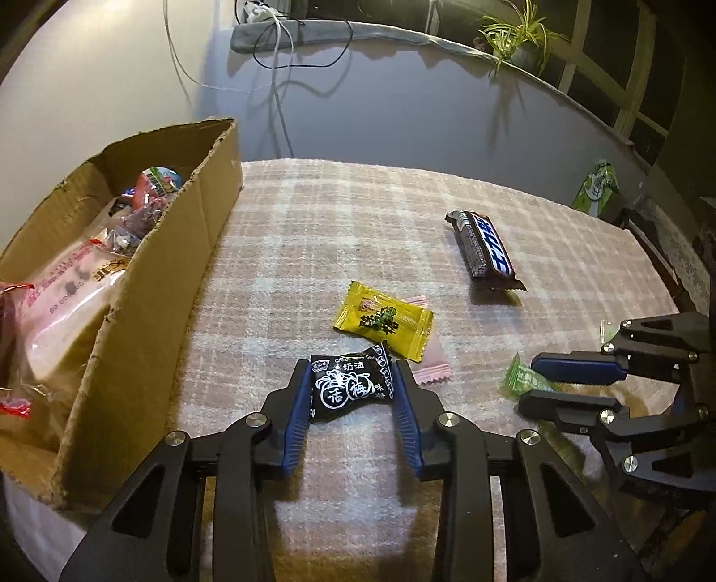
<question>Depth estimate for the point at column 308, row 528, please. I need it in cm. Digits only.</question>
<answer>7.8</answer>
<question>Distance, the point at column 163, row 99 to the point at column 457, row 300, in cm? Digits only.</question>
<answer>49.8</answer>
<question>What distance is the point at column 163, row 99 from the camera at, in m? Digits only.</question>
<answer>0.273</answer>
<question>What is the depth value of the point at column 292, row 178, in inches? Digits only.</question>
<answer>9.0</answer>
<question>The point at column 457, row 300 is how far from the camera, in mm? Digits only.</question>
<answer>161</answer>
